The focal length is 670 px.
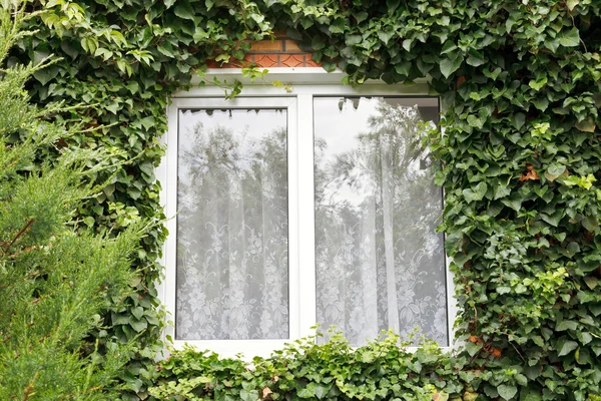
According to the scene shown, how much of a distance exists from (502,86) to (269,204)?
132 centimetres

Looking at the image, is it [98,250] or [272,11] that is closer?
[98,250]

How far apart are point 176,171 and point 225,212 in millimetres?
335

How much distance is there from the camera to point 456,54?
335cm

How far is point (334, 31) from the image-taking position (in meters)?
3.44

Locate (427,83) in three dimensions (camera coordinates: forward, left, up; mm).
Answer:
(3604, -678, 625)

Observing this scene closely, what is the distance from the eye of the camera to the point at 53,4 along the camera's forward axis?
3148 millimetres

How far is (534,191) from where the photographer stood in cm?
323

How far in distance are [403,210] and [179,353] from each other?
53.0 inches

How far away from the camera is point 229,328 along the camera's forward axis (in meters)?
3.40

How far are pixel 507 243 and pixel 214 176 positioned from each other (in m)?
1.52

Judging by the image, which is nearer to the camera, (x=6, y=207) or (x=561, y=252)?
(x=6, y=207)

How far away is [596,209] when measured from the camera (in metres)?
3.15

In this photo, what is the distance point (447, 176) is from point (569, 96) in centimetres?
70

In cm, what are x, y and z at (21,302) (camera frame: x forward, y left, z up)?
(206, 86, -31)

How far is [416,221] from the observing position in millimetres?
3520

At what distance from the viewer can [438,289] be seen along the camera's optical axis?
136 inches

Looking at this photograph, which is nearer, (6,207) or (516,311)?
(6,207)

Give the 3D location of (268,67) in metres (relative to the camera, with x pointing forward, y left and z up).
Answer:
(3.57, 0.17, 0.70)

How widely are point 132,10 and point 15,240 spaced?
172 cm

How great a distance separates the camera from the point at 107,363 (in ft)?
7.00
